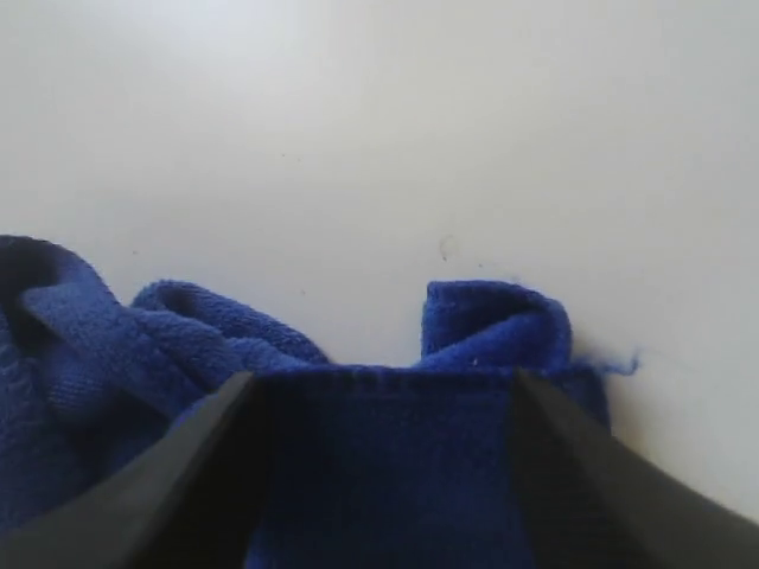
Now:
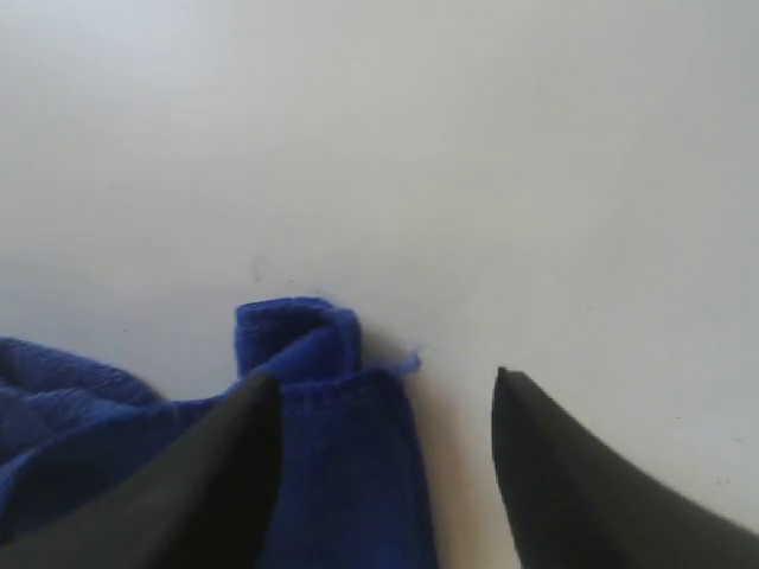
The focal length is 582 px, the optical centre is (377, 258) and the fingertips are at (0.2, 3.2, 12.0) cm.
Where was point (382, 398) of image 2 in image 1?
[586, 397]
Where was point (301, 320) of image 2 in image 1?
[505, 304]
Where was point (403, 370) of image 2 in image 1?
[611, 371]
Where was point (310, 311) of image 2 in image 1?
[515, 296]
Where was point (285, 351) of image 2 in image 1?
[483, 332]
